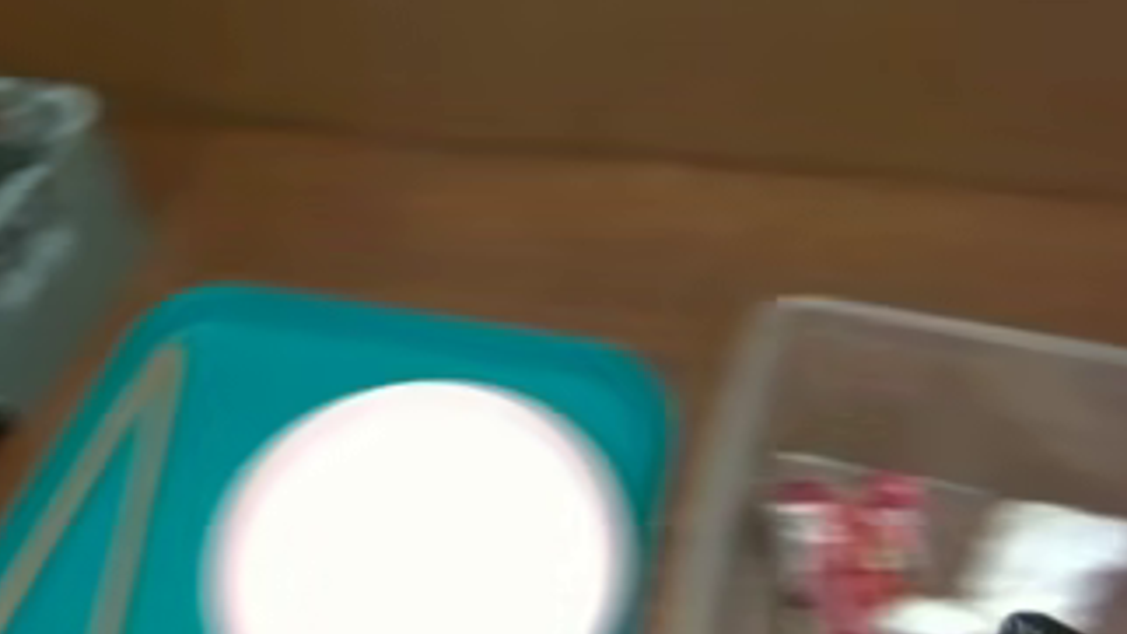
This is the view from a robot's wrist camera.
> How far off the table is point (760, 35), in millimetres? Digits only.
99
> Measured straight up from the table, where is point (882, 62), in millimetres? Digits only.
87
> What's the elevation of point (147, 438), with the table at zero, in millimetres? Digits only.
0
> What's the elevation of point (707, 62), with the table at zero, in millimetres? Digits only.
80
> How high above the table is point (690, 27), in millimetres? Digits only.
102
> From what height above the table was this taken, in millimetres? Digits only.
469
